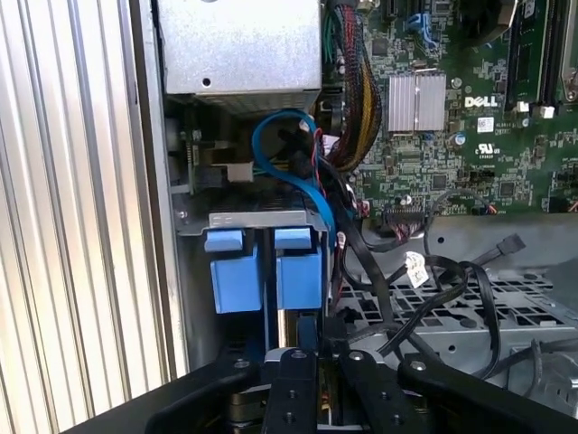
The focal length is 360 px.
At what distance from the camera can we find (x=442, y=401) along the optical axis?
94mm

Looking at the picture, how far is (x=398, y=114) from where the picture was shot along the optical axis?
0.277 m

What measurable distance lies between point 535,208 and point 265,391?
29.8cm

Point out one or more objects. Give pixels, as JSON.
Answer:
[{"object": "blue cable", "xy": [257, 145]}]

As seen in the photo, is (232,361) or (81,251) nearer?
(232,361)

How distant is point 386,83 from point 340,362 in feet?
0.758

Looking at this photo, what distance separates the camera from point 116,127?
1.008 feet

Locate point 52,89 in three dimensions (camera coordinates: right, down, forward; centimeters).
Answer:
(-20.2, -11.2, 30.0)

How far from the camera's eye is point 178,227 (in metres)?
0.159

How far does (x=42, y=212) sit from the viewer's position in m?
0.324

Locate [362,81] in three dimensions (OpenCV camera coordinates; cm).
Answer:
(4.1, -7.9, 20.1)

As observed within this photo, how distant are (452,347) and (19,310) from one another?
0.388m

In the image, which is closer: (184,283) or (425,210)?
(184,283)

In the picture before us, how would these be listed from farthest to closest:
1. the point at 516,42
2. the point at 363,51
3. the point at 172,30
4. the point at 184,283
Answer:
1. the point at 516,42
2. the point at 363,51
3. the point at 184,283
4. the point at 172,30

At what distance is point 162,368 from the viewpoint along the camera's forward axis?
1.155ft

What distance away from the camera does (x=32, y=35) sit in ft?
0.956

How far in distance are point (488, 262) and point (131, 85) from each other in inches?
13.54

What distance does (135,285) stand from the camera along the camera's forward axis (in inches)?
13.23
